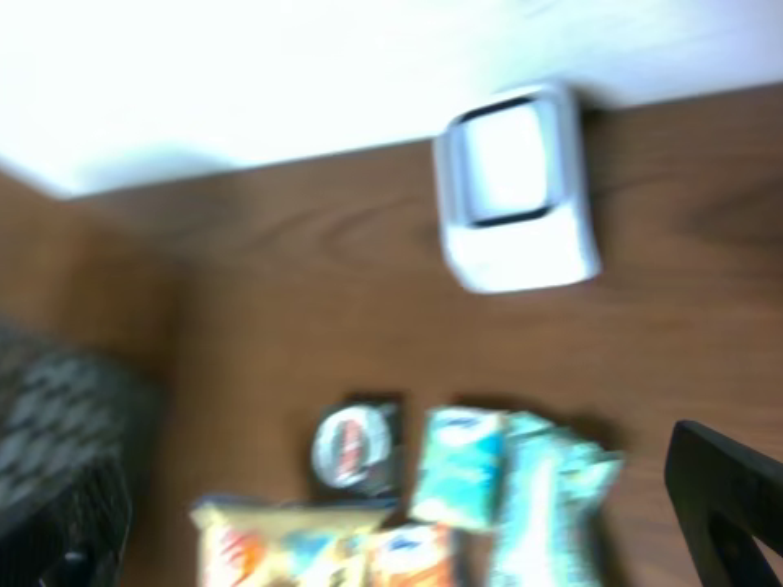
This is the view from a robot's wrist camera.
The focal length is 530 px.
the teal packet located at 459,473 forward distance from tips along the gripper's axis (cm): 18.8
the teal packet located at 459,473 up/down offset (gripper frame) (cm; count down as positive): 17.5
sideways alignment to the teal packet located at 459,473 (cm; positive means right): 4.9
